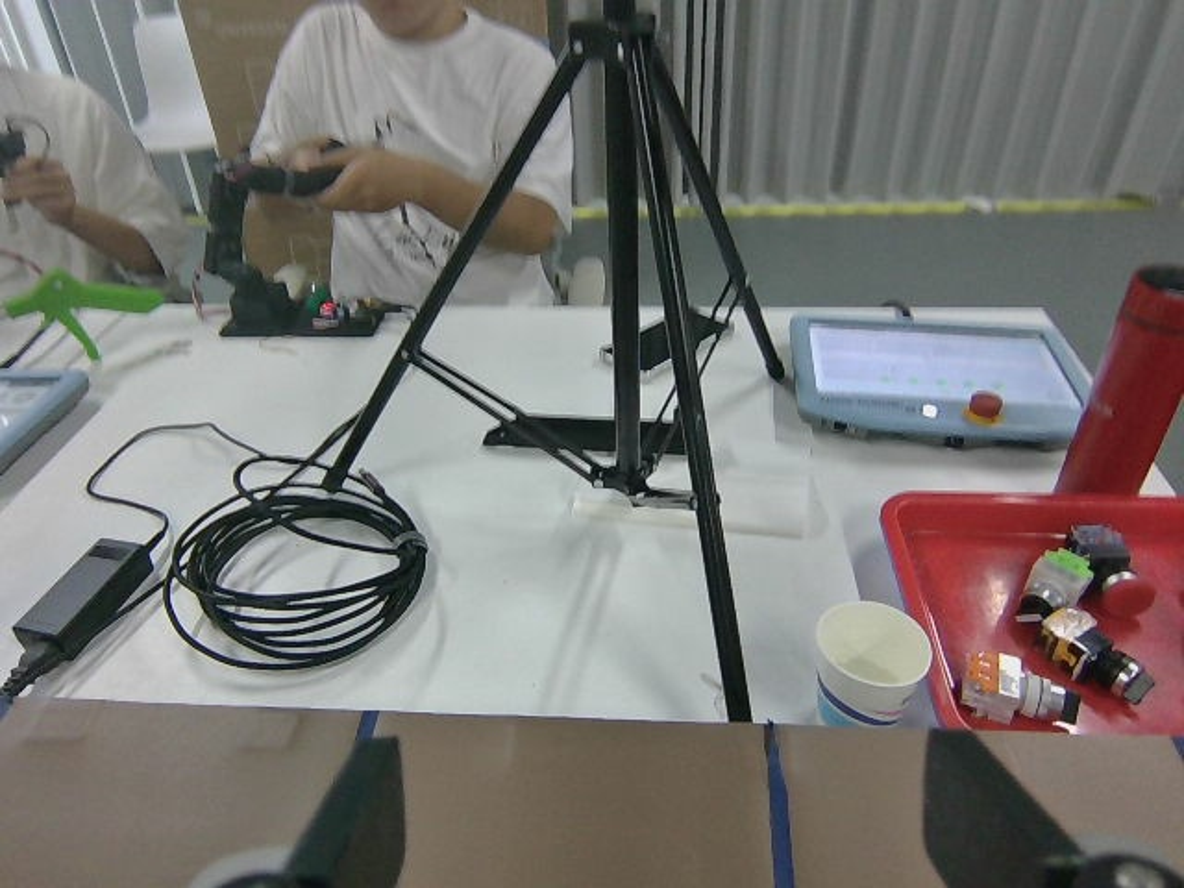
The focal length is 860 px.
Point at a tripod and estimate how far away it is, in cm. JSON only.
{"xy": [629, 278], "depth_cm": 64.5}
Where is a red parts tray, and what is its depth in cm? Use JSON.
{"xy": [1009, 557], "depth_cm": 71.0}
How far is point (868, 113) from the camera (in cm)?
313.0
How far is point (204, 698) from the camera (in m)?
0.64
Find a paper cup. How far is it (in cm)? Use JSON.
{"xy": [874, 668], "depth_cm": 53.8}
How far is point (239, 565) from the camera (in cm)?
74.6
